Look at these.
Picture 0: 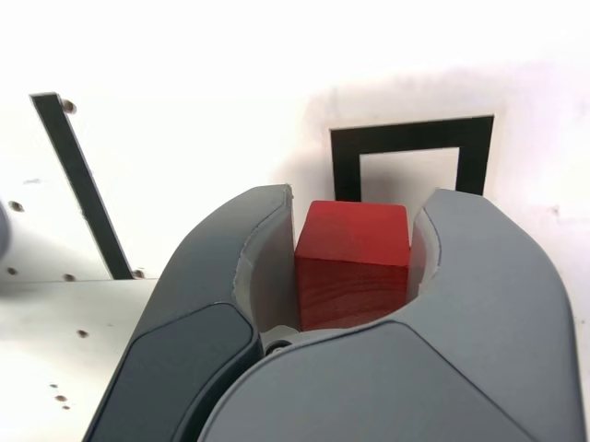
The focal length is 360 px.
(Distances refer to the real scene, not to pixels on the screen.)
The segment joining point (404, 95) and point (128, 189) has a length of 196 millimetres.
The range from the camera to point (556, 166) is 223 millimetres.
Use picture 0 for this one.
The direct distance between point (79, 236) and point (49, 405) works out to 251 millimetres.
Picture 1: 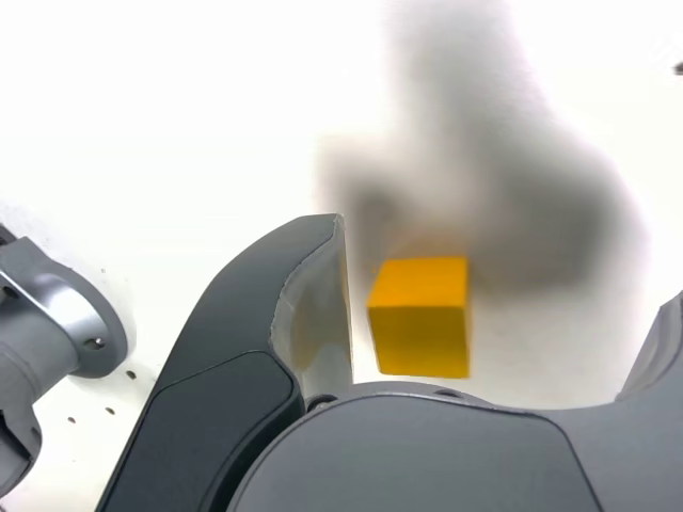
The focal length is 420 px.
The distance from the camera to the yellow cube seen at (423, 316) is 170 millimetres.
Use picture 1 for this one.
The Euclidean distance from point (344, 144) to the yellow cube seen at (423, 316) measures 83 millimetres.
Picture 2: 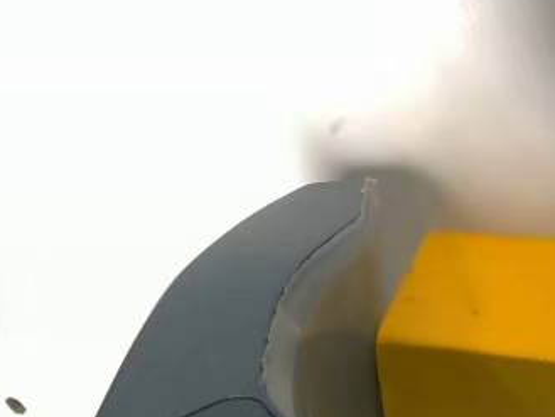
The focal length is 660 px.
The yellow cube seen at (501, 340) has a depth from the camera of 109 millimetres.
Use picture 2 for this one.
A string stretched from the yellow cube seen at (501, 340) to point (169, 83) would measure 96 millimetres.
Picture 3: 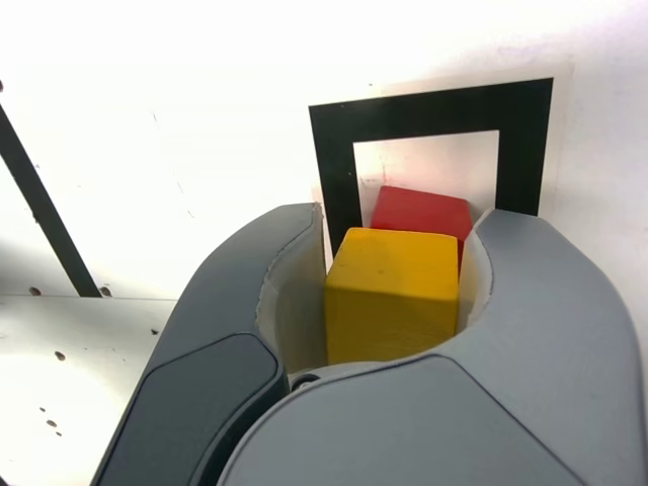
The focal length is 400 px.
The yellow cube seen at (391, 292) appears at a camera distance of 116 millimetres.
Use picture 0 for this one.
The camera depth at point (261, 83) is 215 millimetres.
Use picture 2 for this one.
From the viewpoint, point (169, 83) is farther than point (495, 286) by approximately 38 millimetres.
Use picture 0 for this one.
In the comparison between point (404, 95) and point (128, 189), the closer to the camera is point (404, 95).
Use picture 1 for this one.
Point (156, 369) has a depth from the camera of 316 millimetres.
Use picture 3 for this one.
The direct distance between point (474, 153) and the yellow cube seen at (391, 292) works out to 87 millimetres.
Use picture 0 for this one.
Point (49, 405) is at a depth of 400 millimetres.
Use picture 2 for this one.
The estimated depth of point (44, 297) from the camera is 222 millimetres.
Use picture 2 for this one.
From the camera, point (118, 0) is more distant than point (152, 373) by 74 millimetres.
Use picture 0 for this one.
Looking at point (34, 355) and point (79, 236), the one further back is point (34, 355).
